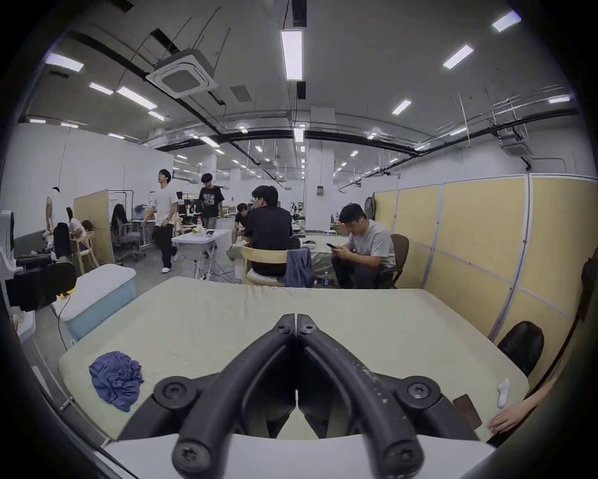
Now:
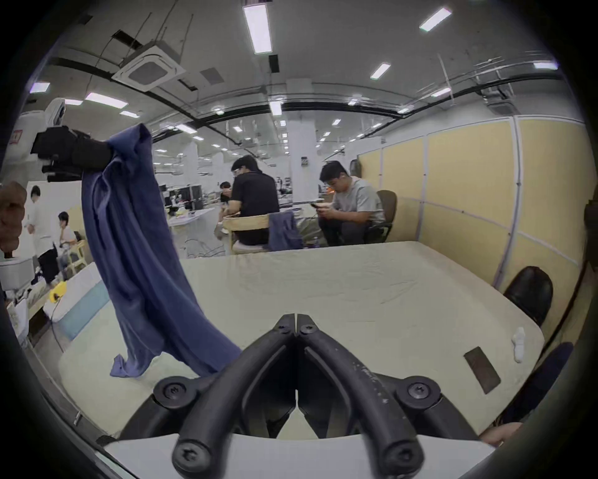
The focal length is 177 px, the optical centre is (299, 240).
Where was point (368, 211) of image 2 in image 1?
[381, 256]
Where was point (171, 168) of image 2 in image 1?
[189, 176]
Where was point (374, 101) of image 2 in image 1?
[393, 136]
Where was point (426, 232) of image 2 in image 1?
[433, 279]
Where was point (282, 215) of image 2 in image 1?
[299, 252]
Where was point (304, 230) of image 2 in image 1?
[316, 264]
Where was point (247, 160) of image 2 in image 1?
[269, 192]
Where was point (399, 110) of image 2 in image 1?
[416, 148]
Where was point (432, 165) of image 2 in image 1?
[445, 214]
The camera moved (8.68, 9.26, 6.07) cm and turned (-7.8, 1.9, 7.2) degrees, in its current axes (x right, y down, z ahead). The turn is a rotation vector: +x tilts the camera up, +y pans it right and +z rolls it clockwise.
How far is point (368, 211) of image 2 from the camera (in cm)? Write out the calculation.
Same point in image 1: (381, 256)
Lens distortion: too large to triangulate
Depth ≈ 132.0 cm
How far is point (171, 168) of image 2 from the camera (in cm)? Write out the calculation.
Same point in image 1: (189, 176)
Lens distortion: too large to triangulate
Depth ≈ 613.1 cm
